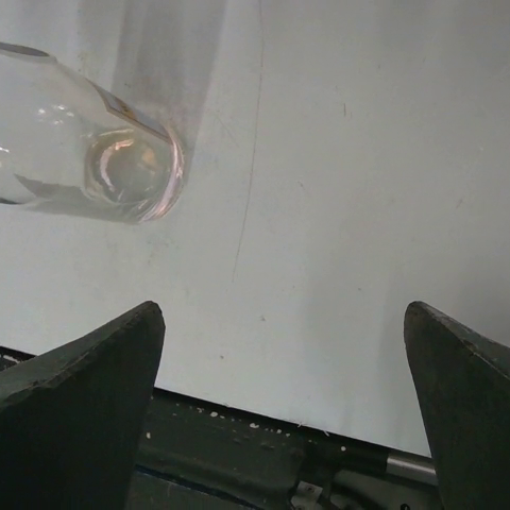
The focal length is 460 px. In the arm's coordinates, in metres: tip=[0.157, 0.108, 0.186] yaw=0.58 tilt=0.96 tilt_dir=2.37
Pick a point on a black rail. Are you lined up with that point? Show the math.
Black rail: at (254, 436)
Going straight down, the gripper lands at: (362, 290)
Error right in the picture ≈ -0.081 m
Error up in the picture ≈ -0.109 m
Picture right, in the arm's axes = (cos(yaw), sin(yaw)) = (cos(0.58), sin(0.58)) = (0.836, 0.548)
Picture up, in the arm's axes = (-sin(yaw), cos(yaw)) = (-0.548, 0.836)
Move = error right × picture right + error up × picture up = -0.081 × (0.836, 0.548) + (-0.109) × (-0.548, 0.836) = (-0.008, -0.136) m
Goal = tip + move = (0.157, 0.108) + (-0.008, -0.136) = (0.149, -0.028) m
Length of the move = √((-0.008)² + (-0.136)²) = 0.136 m
Lined up (within 0.02 m)? 0.136 ≥ 0.02, so no
